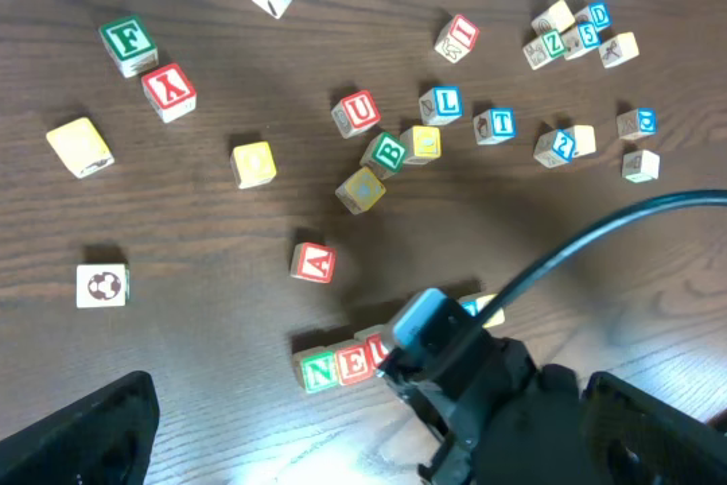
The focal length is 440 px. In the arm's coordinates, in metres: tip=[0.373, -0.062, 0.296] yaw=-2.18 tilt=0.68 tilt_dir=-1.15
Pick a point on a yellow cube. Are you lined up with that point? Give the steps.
Yellow cube: pixel (252, 163)
Where the gripper would land, going straight down: (227, 320)
Gap right in the image ≈ 0.011 m
Gap up in the image ≈ 0.130 m
Image right, in the arm's axes = (cos(yaw), sin(yaw)) = (cos(-2.18), sin(-2.18)) = (-0.572, -0.820)
Image up, in the arm's axes = (-sin(yaw), cos(yaw)) = (0.820, -0.572)
Move = gap right · image right + gap up · image up = 0.011 · (-0.572, -0.820) + 0.130 · (0.820, -0.572) = (0.100, -0.083) m
Goal = tip + move = (0.373, -0.062) + (0.100, -0.083) = (0.473, -0.145) m
Length of the move = √(0.100² + (-0.083)²) = 0.130 m
Lined up (within 0.02 m)? 0.130 ≥ 0.02, so no
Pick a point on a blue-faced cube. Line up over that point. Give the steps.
Blue-faced cube: pixel (440, 107)
Where the gripper would land, going straight down: (227, 320)
Gap right in the image ≈ 0.192 m
Gap up in the image ≈ 0.209 m
Image right, in the arm's axes = (cos(yaw), sin(yaw)) = (cos(-2.18), sin(-2.18)) = (-0.572, -0.820)
Image up, in the arm's axes = (-sin(yaw), cos(yaw)) = (0.820, -0.572)
Move = gap right · image right + gap up · image up = 0.192 · (-0.572, -0.820) + 0.209 · (0.820, -0.572) = (0.062, -0.277) m
Goal = tip + move = (0.373, -0.062) + (0.062, -0.277) = (0.435, -0.339) m
Length of the move = √(0.062² + (-0.277)²) = 0.284 m
Lined up to begin with (within 0.02 m)? 0.284 ≥ 0.02, so no
